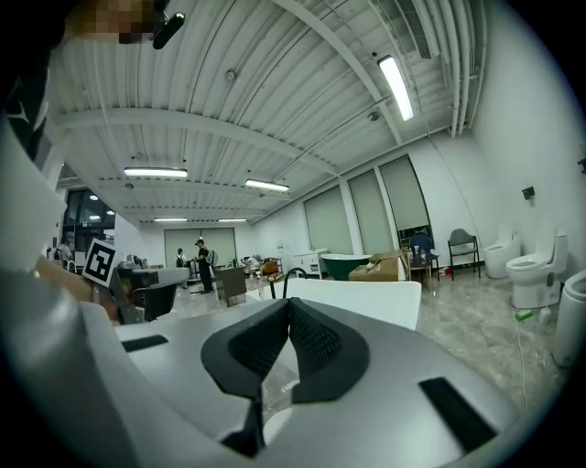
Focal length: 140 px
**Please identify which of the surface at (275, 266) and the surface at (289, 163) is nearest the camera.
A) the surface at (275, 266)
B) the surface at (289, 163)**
B) the surface at (289, 163)

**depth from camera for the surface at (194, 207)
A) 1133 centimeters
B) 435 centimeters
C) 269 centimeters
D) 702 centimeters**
B) 435 centimeters

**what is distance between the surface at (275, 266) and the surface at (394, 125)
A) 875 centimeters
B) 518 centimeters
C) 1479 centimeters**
B) 518 centimeters

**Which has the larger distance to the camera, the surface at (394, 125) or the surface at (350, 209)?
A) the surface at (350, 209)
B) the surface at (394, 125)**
A) the surface at (350, 209)

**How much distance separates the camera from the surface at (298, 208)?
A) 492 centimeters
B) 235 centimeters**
A) 492 centimeters

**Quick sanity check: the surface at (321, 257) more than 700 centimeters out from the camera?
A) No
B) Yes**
A) No

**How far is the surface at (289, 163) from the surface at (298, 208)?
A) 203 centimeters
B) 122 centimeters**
A) 203 centimeters

